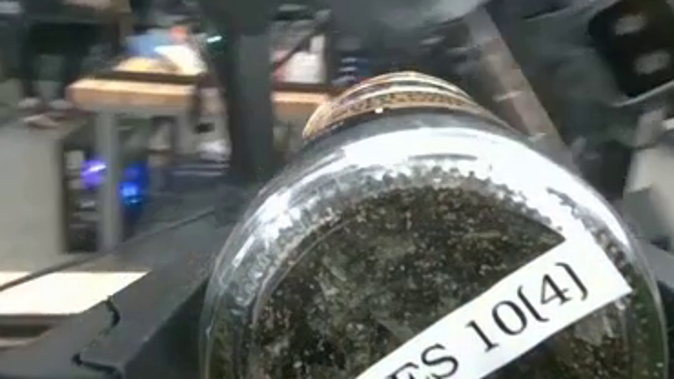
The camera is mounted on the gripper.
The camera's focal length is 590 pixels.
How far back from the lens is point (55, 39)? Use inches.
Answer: about 155.1 in
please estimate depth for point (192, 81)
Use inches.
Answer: about 75.2 in
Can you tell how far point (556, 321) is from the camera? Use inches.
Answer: about 2.7 in
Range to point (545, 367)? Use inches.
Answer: about 2.7 in
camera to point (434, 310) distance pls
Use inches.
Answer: about 2.7 in
